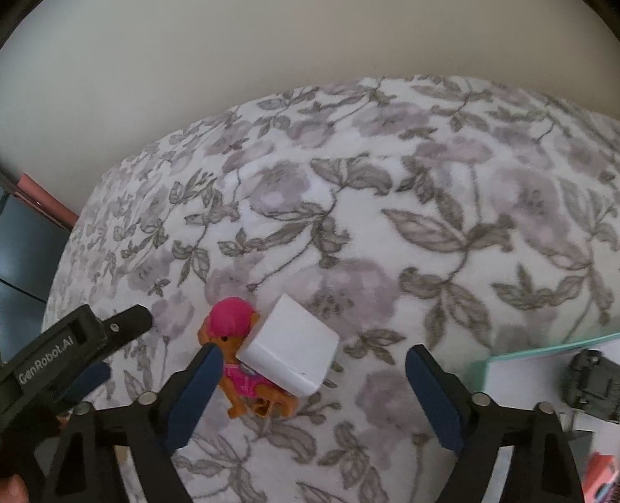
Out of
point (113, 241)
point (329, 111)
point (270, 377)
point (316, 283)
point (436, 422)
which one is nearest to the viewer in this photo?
point (436, 422)

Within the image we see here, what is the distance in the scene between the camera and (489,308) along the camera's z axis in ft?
0.403

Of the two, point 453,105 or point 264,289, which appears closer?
point 264,289

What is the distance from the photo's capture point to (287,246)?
0.631ft

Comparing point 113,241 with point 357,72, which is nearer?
point 357,72

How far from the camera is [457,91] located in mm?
212

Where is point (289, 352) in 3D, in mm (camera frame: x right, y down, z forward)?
(-10, 49, 117)

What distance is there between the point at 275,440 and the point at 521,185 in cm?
24.7

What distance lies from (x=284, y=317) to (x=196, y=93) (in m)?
0.439

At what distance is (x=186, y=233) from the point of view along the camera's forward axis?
23.6cm

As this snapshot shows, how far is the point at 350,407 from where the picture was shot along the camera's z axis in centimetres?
12.8

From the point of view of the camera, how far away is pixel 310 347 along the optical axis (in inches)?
4.90

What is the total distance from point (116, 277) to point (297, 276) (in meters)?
0.274

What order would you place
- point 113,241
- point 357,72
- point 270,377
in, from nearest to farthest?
point 270,377 → point 357,72 → point 113,241

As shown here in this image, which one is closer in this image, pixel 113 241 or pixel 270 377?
pixel 270 377

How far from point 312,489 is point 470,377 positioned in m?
0.117

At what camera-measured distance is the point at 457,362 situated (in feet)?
0.384

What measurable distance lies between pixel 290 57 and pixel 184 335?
37.1 cm

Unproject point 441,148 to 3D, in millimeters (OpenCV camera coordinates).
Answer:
(109, -89, 184)

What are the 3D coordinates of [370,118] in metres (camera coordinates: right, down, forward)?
(0.059, -0.134, 0.229)

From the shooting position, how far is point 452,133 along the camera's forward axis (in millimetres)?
188

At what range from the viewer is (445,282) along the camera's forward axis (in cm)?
14.0

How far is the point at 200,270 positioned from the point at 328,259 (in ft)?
0.388
